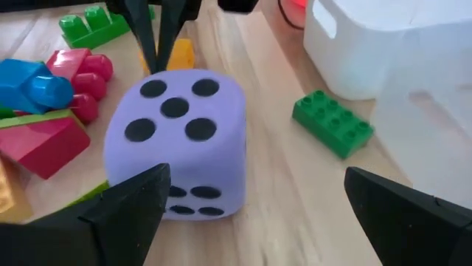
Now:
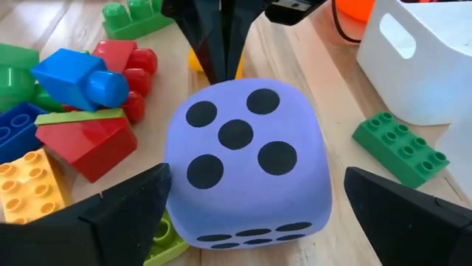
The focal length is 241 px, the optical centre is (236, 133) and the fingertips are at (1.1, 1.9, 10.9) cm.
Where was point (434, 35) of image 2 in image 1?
[348, 15]
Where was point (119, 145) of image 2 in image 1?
[70, 142]
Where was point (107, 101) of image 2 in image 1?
[51, 102]
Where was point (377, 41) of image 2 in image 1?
[312, 25]
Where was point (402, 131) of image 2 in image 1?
[331, 106]
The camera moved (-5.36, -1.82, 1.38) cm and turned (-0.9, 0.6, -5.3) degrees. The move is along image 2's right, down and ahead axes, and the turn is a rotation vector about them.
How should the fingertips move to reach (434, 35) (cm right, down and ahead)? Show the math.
Same point in image 1: (348, 15)
Lens distortion: small
Without the rotation = (348, 15) rotated by (0.9, -0.6, 5.3) degrees = (356, 22)
Shift in x = 356 - 434 = -78 px
Pixels from centre = 356 - 236 = 120 px
Depth = (focal length × move right - pixels from centre × move ahead) / shift = (241 × (-5.36) - 120 × 1.38) / (-78) = (-1291.76 - 165.6) / (-78) = -1457.36 / (-78) = 18.7 cm
Right of the camera ≈ 15.6 cm
Down from the camera ≈ -7.7 cm
From the fingertips = (right, down, depth) - fingertips = (15.6, -7.7, 18.7) - (1.1, 1.9, 10.9) = (14.5, -9.6, 7.8) cm
Would the fingertips close on that exact spot? no
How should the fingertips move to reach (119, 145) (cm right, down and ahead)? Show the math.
Same point in image 1: (70, 142)
Lens distortion: small
Without the rotation = (70, 142) rotated by (0.9, -0.6, 5.3) degrees = (66, 123)
Shift in x = 66 - 119 = -53 px
Pixels from centre = 66 - 236 = -170 px
Depth = (focal length × move right - pixels from centre × move ahead) / shift = (241 × (-5.36) - (-170) × 1.38) / (-53) = (-1291.76 - (-234.6)) / (-53) = -1057.16 / (-53) = 19.9 cm
Right of the camera = (x - centre x) × depth / focal length = (119 - 236) × 19.9 / 241 = -9.7 cm
Down from the camera = (y - centre y) × depth / focal length = (145 - 133) × 19.9 / 241 = 1.0 cm
From the fingertips = (right, down, depth) - fingertips = (-9.7, 1.0, 19.9) - (1.1, 1.9, 10.9) = (-10.8, -0.9, 9.0) cm
Would the fingertips close on that exact spot? no
